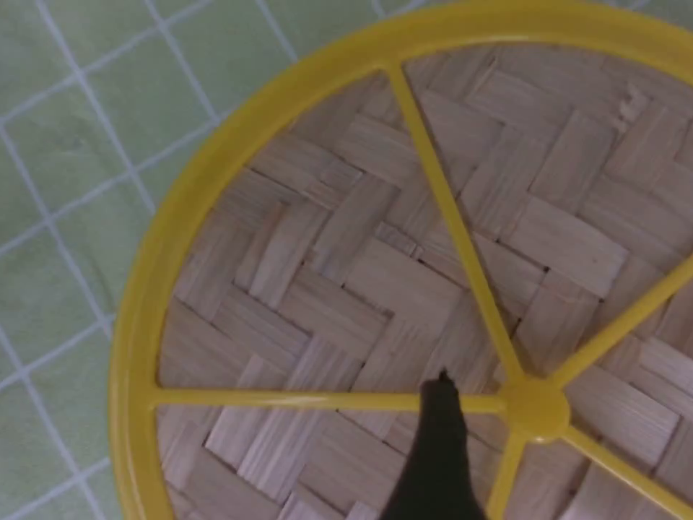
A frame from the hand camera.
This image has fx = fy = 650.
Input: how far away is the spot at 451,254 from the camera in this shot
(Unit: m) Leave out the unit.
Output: 0.230
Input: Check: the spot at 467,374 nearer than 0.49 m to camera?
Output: Yes
